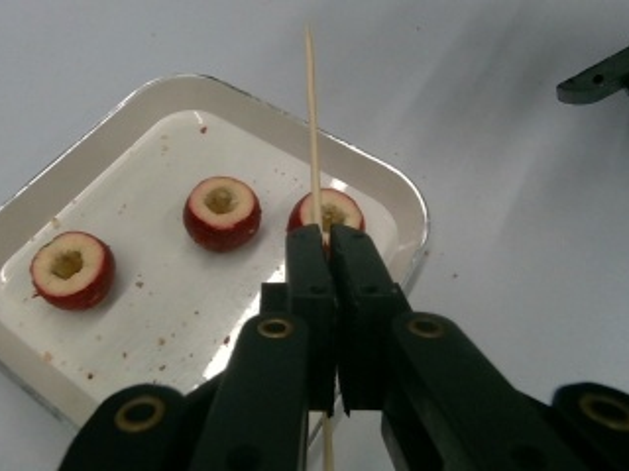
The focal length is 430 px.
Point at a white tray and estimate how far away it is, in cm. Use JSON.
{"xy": [191, 130], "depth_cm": 21.3}
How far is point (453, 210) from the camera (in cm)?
19.7
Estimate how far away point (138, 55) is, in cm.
24.5
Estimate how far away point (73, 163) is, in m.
0.19
